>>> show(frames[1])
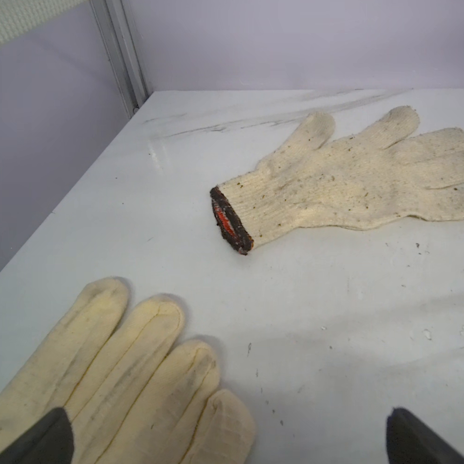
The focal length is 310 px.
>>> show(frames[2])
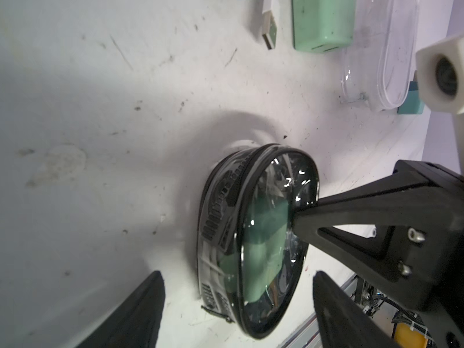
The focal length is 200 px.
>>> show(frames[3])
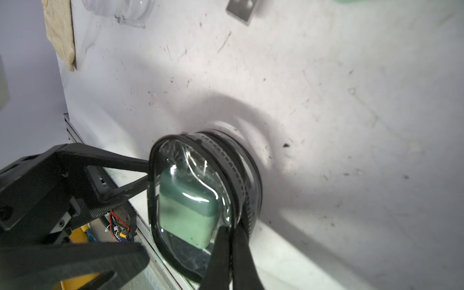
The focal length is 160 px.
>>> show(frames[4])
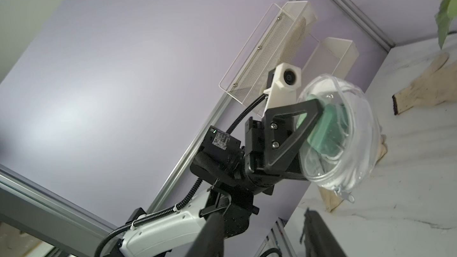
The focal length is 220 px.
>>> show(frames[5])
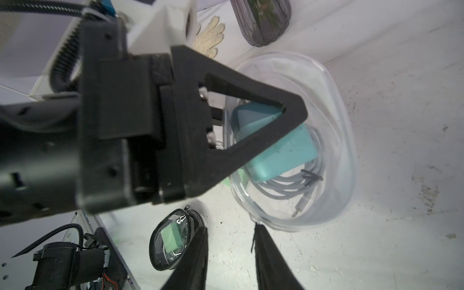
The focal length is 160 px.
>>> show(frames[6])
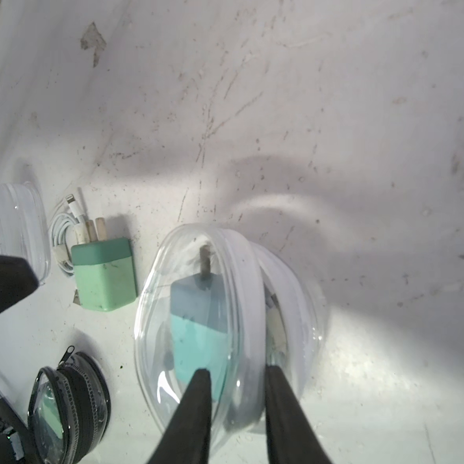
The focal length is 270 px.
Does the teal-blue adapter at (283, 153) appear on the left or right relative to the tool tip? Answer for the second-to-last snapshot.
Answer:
right
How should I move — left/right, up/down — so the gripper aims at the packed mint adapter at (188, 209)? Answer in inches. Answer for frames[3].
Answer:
1 inch to the left / 0 inches up
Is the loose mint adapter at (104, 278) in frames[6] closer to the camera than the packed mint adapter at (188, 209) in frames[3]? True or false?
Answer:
false
